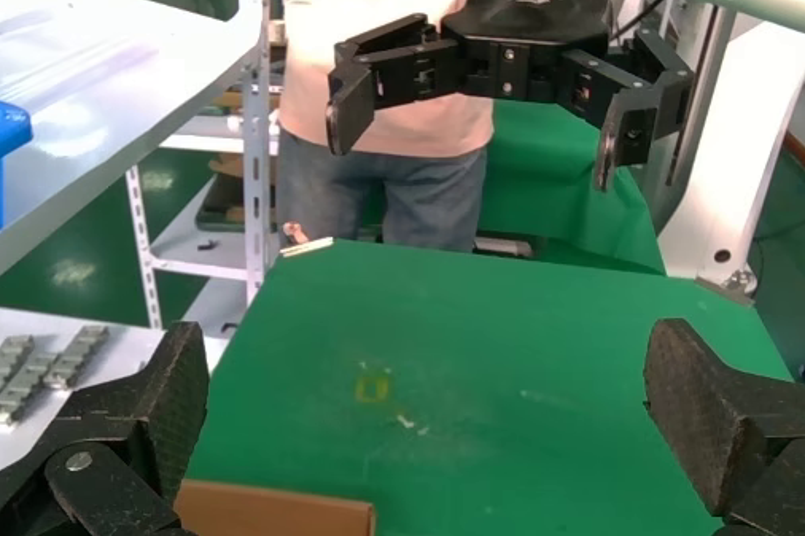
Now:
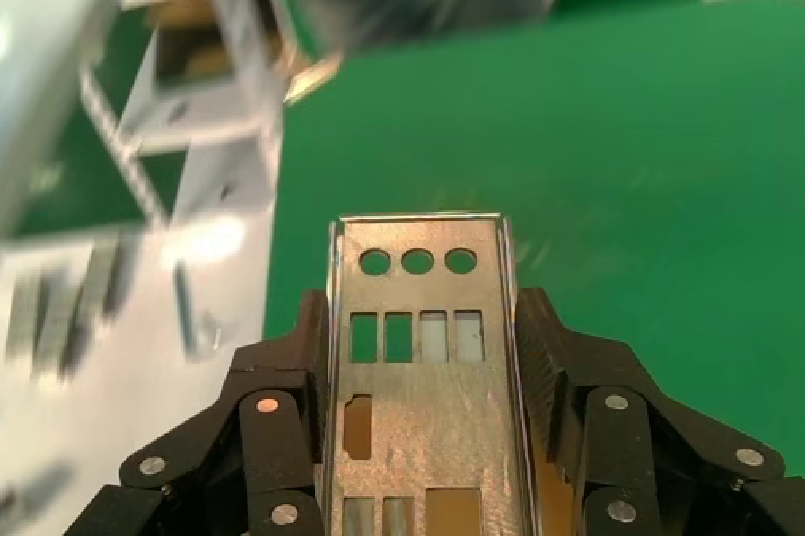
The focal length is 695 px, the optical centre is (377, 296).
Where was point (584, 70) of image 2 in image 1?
[516, 300]
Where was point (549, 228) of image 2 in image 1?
[439, 410]
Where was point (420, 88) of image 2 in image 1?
[384, 282]
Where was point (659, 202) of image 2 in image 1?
[532, 412]
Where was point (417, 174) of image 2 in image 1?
[355, 344]
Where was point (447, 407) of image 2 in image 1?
hidden
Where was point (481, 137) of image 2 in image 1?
[415, 329]
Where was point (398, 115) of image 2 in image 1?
[359, 297]
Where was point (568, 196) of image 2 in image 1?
[464, 390]
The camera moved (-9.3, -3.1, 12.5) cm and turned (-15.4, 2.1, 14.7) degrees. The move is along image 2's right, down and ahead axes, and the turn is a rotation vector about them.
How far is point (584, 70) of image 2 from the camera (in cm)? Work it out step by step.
In image 1: (516, 300)
Lens distortion: small
Without the rotation = (516, 300) rotated by (15.4, -2.1, -14.7) degrees = (467, 77)
Shift in x = 467 - 584 = -117 px
Pixels from centre = 467 - 377 = 90 px
Depth = (focal length · move right - pixels from centre · move ahead) / shift = (695 · (-9.3) - 90 · 12.5) / (-117) = (-6463.5 - 1125) / (-117) = -7588.5 / (-117) = 64.9 cm
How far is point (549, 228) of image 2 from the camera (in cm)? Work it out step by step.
In image 1: (439, 410)
Lens distortion: small
Without the rotation = (439, 410) rotated by (15.4, -2.1, -14.7) degrees = (416, 208)
Shift in x = 416 - 549 = -133 px
Pixels from centre = 416 - 377 = 39 px
Depth = (focal length · move right - pixels from centre · move ahead) / shift = (695 · (-9.3) - 39 · 12.5) / (-133) = (-6463.5 - 487.5) / (-133) = -6951 / (-133) = 52.3 cm
